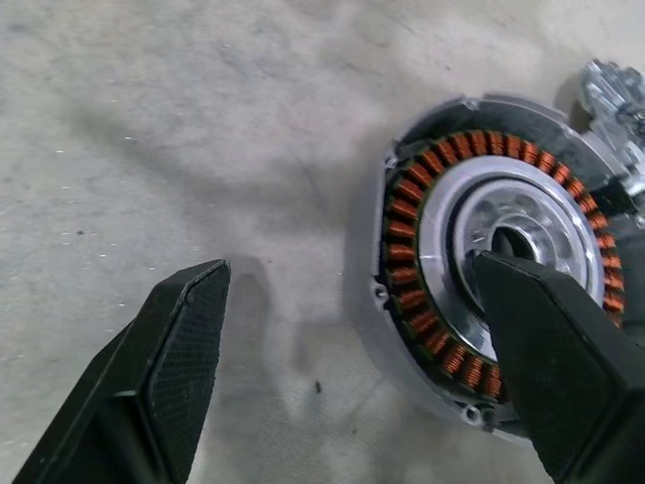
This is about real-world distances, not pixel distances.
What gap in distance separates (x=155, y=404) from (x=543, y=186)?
12.3 cm

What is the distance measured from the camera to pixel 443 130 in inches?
5.09

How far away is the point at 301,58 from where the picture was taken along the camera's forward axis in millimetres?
141

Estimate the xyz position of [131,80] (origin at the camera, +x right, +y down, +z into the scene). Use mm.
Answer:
(-57, -50, 121)

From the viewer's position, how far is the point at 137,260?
10.6cm

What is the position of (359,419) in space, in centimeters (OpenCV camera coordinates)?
(1.2, 5.0, 11.1)

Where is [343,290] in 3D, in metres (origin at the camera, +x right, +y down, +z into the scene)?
(0.008, 0.015, 0.119)

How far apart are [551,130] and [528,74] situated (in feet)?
0.178

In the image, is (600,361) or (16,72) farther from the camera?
(16,72)

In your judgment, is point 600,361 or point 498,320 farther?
point 498,320

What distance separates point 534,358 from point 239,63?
0.121 meters

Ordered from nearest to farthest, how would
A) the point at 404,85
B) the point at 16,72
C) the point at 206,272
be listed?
the point at 206,272 < the point at 16,72 < the point at 404,85

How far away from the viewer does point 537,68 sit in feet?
0.581

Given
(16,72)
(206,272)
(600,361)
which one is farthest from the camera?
(16,72)

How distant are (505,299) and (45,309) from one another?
0.110m

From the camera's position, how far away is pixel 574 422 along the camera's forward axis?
0.064 m

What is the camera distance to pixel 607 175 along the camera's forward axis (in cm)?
14.0

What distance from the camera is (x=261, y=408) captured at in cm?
10.4

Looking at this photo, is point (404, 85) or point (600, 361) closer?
point (600, 361)

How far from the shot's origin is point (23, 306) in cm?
9.6

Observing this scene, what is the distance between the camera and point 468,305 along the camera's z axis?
104mm

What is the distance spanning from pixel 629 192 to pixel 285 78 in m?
0.128

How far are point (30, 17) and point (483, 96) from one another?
0.143m
